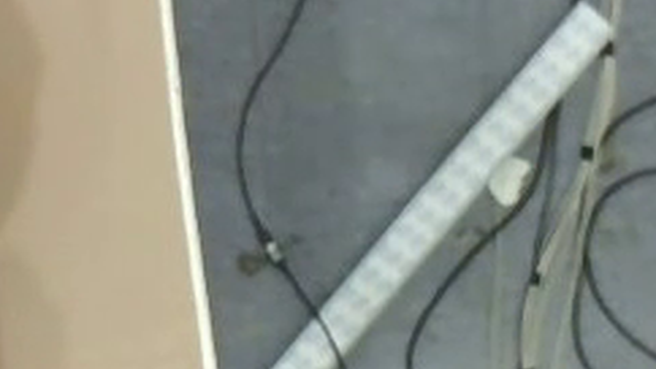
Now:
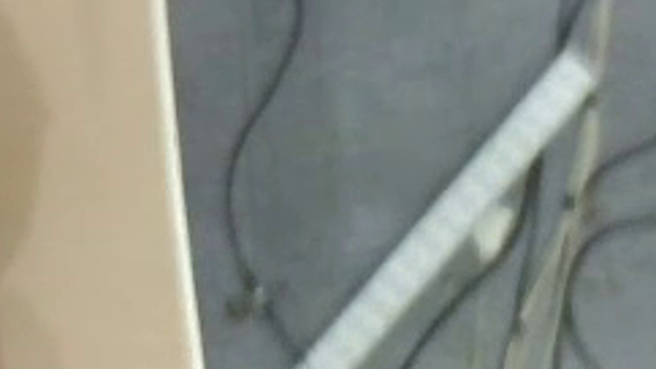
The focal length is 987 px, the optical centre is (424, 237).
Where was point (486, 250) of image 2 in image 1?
[503, 201]
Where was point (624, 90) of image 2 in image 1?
[642, 39]
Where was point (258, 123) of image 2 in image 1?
[270, 75]
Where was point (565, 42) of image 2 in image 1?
out of view
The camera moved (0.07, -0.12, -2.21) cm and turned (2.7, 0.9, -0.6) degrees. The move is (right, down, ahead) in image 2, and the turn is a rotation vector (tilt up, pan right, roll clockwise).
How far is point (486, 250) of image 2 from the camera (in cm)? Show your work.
In image 1: (503, 201)
Lens distortion: small
With the camera's turn undone = (503, 201) rotated by (-2.7, -0.9, 0.6) degrees = (487, 248)
Shift in y = 248 - 250 = -2 px, too small to triangulate
Estimated depth ≈ 135.3 cm
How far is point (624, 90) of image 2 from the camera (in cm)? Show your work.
In image 1: (642, 39)
Lens distortion: small
With the camera's turn undone = (642, 39) rotated by (-2.7, -0.9, 0.6) degrees = (626, 90)
Shift in x = 626 - 624 = 2 px, too small to triangulate
Estimated depth ≈ 137.3 cm
